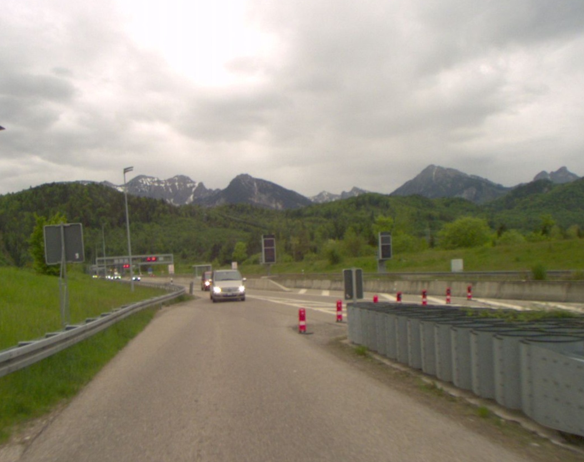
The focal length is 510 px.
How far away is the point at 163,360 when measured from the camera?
34.0 ft

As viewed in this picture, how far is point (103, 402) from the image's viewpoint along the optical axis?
22.0ft

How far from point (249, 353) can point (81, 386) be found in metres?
4.47

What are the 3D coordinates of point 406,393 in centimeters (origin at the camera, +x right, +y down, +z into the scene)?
(162, 240, 753)

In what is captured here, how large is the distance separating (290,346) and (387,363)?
3.25m

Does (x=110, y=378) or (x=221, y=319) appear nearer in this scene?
(x=110, y=378)

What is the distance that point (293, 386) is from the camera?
7.90 m

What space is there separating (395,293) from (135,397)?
28179 mm

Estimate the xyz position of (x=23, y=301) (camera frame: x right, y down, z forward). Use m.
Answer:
(-9.46, 2.41, 16.37)

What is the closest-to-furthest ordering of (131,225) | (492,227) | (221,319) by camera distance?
(221,319) < (131,225) < (492,227)

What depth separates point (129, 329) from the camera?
14.4m

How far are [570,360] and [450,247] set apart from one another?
74455mm

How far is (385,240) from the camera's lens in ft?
207

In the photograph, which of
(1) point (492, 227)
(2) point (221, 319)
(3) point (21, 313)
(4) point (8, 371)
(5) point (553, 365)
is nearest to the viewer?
(5) point (553, 365)

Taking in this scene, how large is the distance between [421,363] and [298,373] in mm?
2129

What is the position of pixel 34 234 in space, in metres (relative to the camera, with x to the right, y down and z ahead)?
(-22.69, 0.17, 41.64)

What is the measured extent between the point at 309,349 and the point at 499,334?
5.49 metres

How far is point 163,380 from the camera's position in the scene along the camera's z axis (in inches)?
323

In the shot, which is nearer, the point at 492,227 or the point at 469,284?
the point at 469,284

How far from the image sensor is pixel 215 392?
24.2 ft

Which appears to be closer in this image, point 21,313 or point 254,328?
point 21,313

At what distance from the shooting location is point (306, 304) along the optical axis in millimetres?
26604

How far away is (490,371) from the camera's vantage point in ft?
19.9
